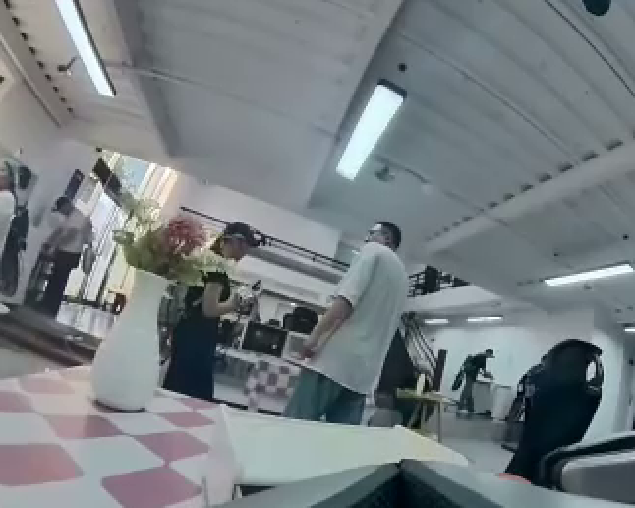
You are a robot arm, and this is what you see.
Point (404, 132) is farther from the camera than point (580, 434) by 6.3 ft.
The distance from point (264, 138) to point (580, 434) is 12.1 ft.
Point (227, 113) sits 10.4 ft from the camera.
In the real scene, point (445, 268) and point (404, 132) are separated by 8.4 ft, point to point.
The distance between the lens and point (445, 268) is 14.5 ft.
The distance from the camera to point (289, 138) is 10.7 ft.
